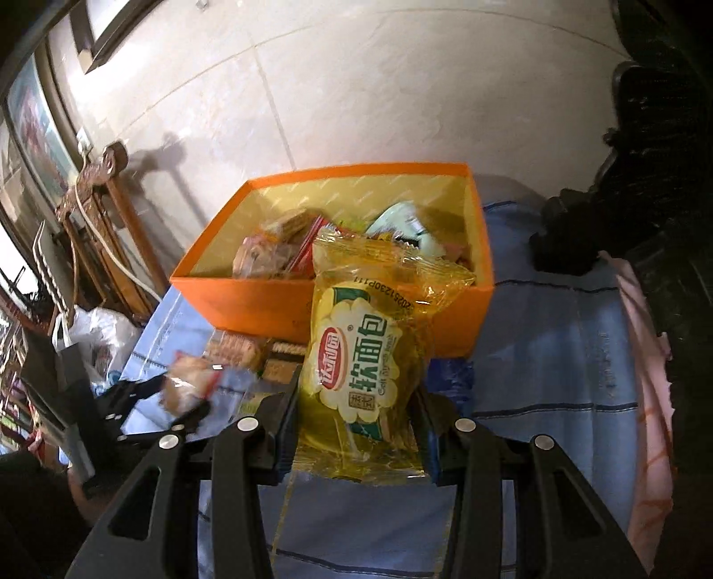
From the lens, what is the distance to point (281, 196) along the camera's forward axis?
1.332 feet

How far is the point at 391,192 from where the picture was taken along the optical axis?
37.1 cm

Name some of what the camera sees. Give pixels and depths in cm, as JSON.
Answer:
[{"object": "orange box", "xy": [276, 307], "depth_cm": 25.9}, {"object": "yellow soft bread packet", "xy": [361, 352], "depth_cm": 8.9}]

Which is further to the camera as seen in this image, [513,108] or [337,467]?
[513,108]

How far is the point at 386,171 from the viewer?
1.133 feet

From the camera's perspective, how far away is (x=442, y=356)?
0.882ft

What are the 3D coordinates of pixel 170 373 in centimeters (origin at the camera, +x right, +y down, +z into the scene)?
(-21.0, 7.8, 25.0)

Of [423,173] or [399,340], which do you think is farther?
[423,173]

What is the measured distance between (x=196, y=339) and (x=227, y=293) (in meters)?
0.162

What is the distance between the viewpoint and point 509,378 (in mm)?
246

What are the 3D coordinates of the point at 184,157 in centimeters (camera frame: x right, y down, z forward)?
(-35.3, -29.6, 42.0)

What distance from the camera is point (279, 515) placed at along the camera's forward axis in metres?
0.201

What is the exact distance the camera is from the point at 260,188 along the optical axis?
1.303 feet

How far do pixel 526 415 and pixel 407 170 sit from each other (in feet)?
1.077

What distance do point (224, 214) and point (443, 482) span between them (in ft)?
1.304

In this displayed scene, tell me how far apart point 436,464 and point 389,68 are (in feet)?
1.269

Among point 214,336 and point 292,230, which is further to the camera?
point 292,230

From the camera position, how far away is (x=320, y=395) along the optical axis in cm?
9.0
